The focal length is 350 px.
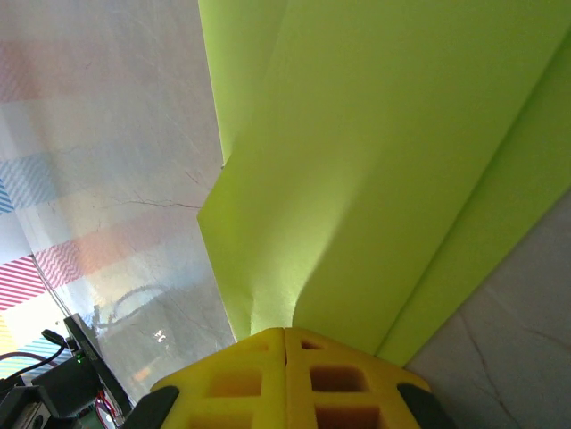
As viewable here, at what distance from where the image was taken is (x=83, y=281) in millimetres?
308

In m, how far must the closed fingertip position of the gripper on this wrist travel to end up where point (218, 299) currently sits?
0.04

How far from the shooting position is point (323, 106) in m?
0.06

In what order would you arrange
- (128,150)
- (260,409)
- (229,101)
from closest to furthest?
(260,409) < (229,101) < (128,150)

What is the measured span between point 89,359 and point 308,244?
46.6 cm

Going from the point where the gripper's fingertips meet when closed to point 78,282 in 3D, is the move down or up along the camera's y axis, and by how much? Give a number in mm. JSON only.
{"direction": "down", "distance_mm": 29}

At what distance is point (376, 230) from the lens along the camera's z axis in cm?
6.2

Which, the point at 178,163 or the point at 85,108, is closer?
the point at 178,163

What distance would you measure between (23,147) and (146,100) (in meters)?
0.26

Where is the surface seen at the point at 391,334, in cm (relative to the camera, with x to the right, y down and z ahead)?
(2.1, 2.3, 6.8)

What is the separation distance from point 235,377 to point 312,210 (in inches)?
1.49

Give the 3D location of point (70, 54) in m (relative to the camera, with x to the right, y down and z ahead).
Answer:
(-0.084, -0.064, 0.138)

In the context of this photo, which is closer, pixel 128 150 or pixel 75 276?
pixel 128 150

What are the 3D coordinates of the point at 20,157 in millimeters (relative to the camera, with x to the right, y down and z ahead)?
(-240, -53, 319)

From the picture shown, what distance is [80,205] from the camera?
0.21m

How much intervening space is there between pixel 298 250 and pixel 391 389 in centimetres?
3.2

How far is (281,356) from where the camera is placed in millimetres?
74

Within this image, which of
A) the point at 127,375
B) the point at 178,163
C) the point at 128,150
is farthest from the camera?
the point at 127,375

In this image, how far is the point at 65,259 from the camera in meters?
0.34

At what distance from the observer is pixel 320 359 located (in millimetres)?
73

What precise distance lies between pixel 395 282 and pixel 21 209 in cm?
55.0

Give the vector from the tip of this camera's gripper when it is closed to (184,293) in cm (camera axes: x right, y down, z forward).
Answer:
(-4.0, -0.4, 4.7)

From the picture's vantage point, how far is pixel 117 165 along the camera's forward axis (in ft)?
0.47

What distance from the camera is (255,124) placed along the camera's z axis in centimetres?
7.4

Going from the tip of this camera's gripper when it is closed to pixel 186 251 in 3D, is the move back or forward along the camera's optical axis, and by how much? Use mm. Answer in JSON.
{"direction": "forward", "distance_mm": 30}

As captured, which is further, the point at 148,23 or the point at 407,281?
the point at 148,23
